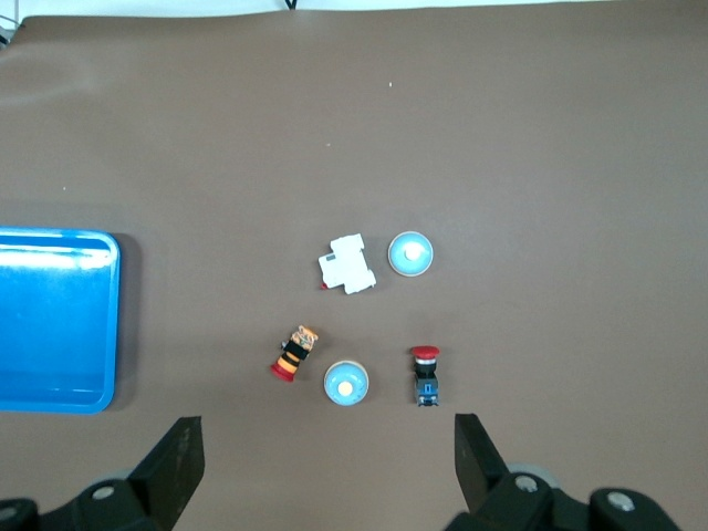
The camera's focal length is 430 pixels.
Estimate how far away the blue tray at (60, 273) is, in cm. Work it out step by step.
Real size ≈ 26.1 cm
Edge pixels: (59, 229), (59, 412)
Apparent size = 412 - 229 = 183 px
Depth = focal length × real size / apparent size = 430 × 26.1 / 183 = 61.3 cm
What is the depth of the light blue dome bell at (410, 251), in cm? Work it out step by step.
Real size ≈ 6.2 cm
Edge pixels: (410, 231), (410, 276)
Apparent size = 276 - 231 = 45 px
Depth = focal length × real size / apparent size = 430 × 6.2 / 45 = 59.2 cm
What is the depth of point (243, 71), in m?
0.637
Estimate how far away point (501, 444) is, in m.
0.618
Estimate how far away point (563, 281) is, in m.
0.619
